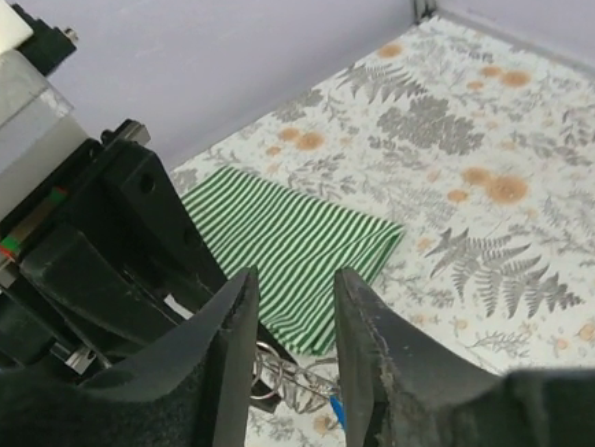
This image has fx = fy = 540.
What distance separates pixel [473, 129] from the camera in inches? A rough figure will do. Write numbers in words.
twenty-eight inches
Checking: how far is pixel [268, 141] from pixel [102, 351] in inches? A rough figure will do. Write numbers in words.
twenty-three inches
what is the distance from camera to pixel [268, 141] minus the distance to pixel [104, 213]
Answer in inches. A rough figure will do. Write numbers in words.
twenty-three inches
